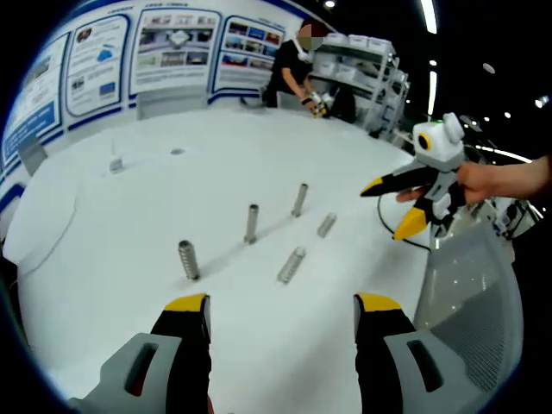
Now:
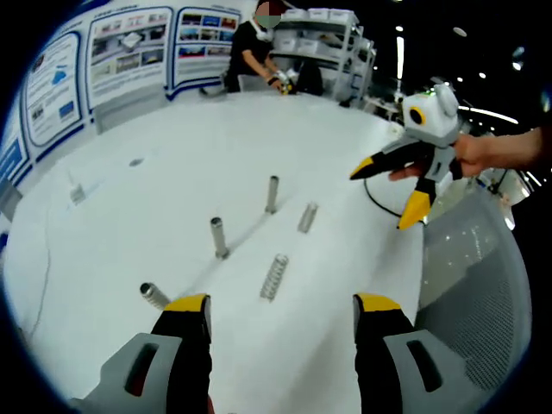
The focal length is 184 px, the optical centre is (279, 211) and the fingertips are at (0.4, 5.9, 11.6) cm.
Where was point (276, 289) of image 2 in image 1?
[292, 275]
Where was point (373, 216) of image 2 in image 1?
[381, 234]
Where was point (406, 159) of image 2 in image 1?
[414, 183]
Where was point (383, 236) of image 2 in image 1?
[387, 251]
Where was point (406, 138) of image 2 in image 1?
[415, 163]
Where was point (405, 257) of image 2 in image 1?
[406, 271]
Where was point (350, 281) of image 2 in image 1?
[356, 285]
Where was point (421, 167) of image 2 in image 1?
[424, 190]
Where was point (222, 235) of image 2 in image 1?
[255, 222]
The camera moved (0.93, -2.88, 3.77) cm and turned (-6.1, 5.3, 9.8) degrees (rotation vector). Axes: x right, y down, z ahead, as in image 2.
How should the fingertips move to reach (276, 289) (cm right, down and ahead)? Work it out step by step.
Same point in image 1: (292, 275)
Lens distortion: small
With the camera's turn undone = (292, 275) rotated by (6.1, -5.3, -9.8) degrees = (284, 252)
Shift in y = 252 − 289 = -37 px
Pixels from centre = 252 − 211 = 41 px
Depth = (focal length × move down − pixels from centre × move ahead) ÷ shift = (184 × (-2.88) − 41 × 3.77) ÷ (-37) = (-529.92 − 154.57) ÷ (-37) = -684.49 ÷ (-37) = 18.5 cm
Right of the camera ≈ -0.3 cm
Down from the camera ≈ 8.5 cm
From the fingertips = (right, down, depth) − fingertips = (-0.3, 8.5, 18.5) − (0.4, 5.9, 11.6) = (-0.7, 2.6, 6.9) cm
Between the fingers? no
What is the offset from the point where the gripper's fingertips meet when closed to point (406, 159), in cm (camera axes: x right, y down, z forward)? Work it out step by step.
Same point in image 1: (414, 183)
Lens distortion: too large to triangulate
Depth ≈ 21.4 cm
Right of the camera ≈ 18.7 cm
Down from the camera ≈ -7.7 cm
From the fingertips = (right, down, depth) − fingertips = (18.7, -7.7, 21.4) − (0.4, 5.9, 11.6) = (18.3, -13.6, 9.8) cm
Between the fingers? no
